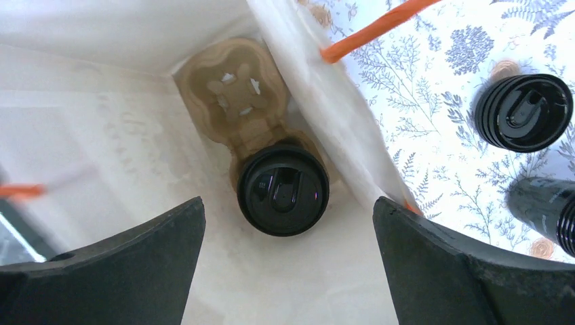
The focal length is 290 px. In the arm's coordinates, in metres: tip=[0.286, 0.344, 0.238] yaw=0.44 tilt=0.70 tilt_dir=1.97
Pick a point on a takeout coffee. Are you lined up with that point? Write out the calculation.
Takeout coffee: at (283, 198)
Spot straight below the gripper: (285, 163)
Offset right in the image: about -0.002 m
Offset up in the image: about -0.033 m
Image right, in the arm's axes = (cos(yaw), sin(yaw)) = (cos(0.44), sin(0.44)) = (0.905, 0.426)
Image up, in the arm's axes = (-sin(yaw), cos(yaw)) = (-0.426, 0.905)
Move = offset right * image right + offset up * image up = -0.002 * (0.905, 0.426) + (-0.033) * (-0.426, 0.905) = (0.012, -0.031) m
New position = tip + move = (0.286, 0.344) + (0.012, -0.031) = (0.298, 0.313) m
Distance to move = sqrt(0.012^2 + (-0.031)^2) = 0.033 m
Lined up (within 0.02 m)? 0.033 >= 0.02, so no
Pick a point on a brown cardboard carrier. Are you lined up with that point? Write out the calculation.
Brown cardboard carrier: at (234, 88)
Spot straight below the gripper: (285, 163)
Offset right in the image: about -0.058 m
Offset up in the image: about 0.074 m
Image right, in the arm's axes = (cos(yaw), sin(yaw)) = (cos(0.44), sin(0.44)) = (0.905, 0.426)
Image up, in the arm's axes = (-sin(yaw), cos(yaw)) = (-0.426, 0.905)
Move = offset right * image right + offset up * image up = -0.058 * (0.905, 0.426) + 0.074 * (-0.426, 0.905) = (-0.084, 0.042) m
New position = tip + move = (0.286, 0.344) + (-0.084, 0.042) = (0.202, 0.386) m
Distance to move = sqrt((-0.084)^2 + 0.042^2) = 0.094 m
Lined up (within 0.02 m)? 0.094 >= 0.02, so no
